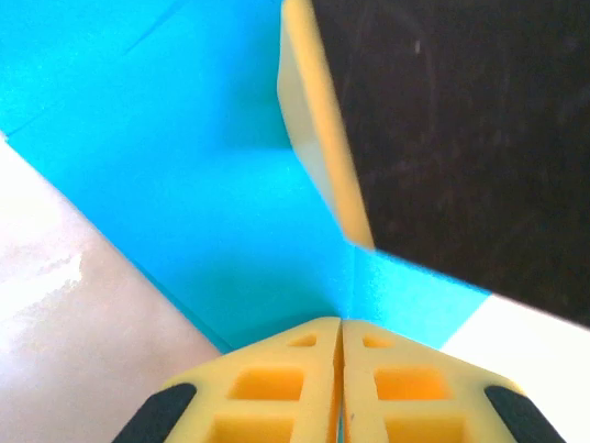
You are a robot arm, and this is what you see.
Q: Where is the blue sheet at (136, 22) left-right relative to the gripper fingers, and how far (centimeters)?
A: 3.8cm left
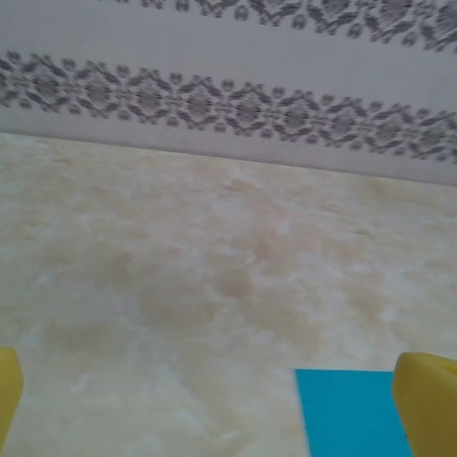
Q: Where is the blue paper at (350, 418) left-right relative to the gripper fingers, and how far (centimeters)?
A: 11.3cm right
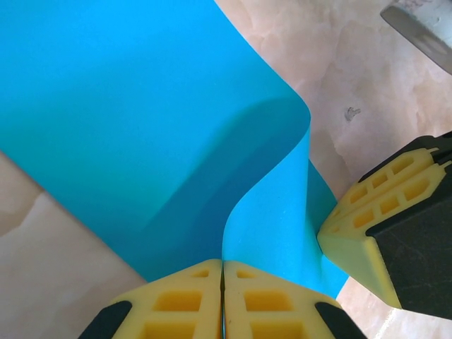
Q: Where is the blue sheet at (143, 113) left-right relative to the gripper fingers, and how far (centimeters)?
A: 2.9cm left
